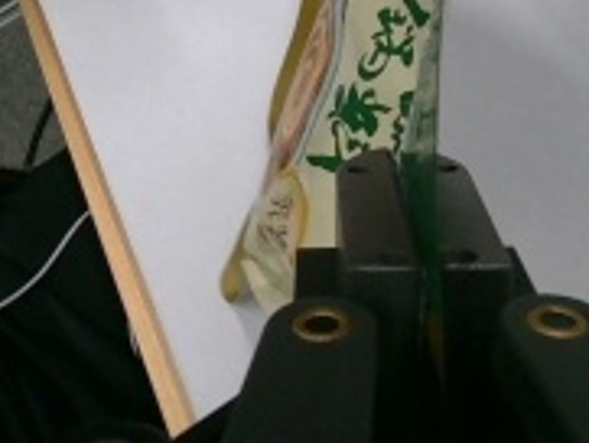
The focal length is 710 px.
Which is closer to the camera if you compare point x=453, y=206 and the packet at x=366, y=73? Point x=453, y=206
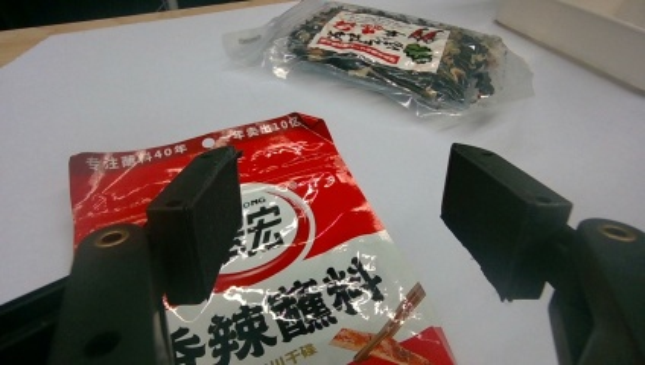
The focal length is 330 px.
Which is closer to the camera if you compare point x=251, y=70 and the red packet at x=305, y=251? The red packet at x=305, y=251
